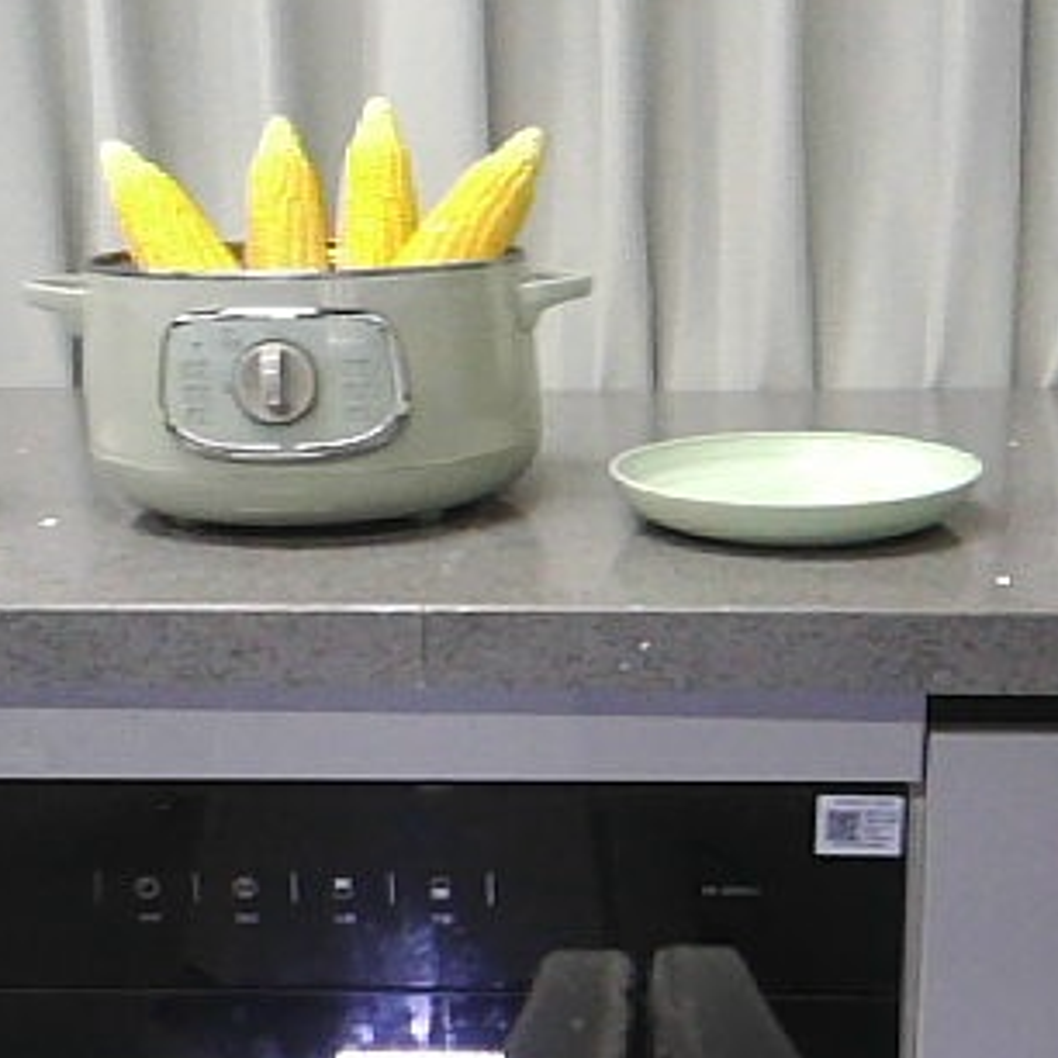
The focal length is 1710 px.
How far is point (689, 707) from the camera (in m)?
0.785
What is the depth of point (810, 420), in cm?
121.4
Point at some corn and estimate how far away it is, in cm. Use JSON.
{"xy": [482, 216], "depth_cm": 94.4}
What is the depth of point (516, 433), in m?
0.925
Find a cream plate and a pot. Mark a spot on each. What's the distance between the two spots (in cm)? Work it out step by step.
Cream plate: at (834, 468), depth ≈ 97.7 cm
Pot: at (274, 399), depth ≈ 83.1 cm
Gap in the image plane ≈ 28.8 cm
Depth gap = 97.7 - 83.1 = 14.6 cm
Straight-line distance = √(gap in the image plane² + depth gap²) = √(28.8² + 14.6²) = 32.3 cm
